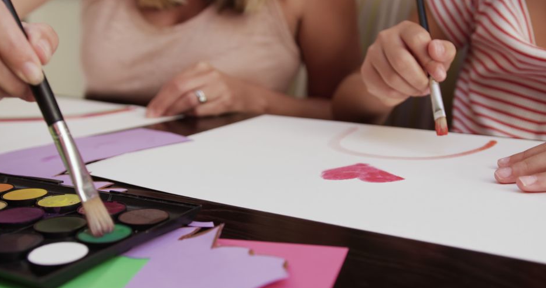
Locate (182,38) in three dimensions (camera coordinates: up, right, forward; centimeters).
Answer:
(20, -17, 89)

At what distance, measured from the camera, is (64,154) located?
0.85ft

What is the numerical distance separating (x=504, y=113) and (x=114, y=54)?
0.69 meters

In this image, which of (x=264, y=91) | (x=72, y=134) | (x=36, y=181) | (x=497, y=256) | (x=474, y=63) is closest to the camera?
(x=497, y=256)

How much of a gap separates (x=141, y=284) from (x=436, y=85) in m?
0.35

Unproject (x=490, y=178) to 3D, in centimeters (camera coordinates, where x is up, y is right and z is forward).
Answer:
(-3, 16, 36)

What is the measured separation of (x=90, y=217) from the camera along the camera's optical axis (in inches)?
9.4

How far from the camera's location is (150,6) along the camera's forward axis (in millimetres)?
909

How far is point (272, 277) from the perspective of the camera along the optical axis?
212mm

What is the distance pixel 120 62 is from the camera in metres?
0.91

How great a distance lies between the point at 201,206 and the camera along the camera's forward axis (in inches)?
11.6

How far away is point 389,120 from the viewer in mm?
1043

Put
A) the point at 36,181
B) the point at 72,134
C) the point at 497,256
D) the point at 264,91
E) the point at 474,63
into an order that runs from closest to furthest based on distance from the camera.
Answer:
the point at 497,256
the point at 36,181
the point at 72,134
the point at 474,63
the point at 264,91

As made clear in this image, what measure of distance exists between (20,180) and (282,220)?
19cm

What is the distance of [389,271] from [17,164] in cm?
35

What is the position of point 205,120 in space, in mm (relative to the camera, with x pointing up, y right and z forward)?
(32, -90, 635)

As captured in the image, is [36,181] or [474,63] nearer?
[36,181]

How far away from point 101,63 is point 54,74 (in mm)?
1491

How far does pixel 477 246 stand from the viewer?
0.24 meters

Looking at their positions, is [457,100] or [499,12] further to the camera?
[457,100]

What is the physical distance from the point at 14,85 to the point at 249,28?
0.63m

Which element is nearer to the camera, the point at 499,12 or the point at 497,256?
the point at 497,256

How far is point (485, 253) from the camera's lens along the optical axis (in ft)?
0.77
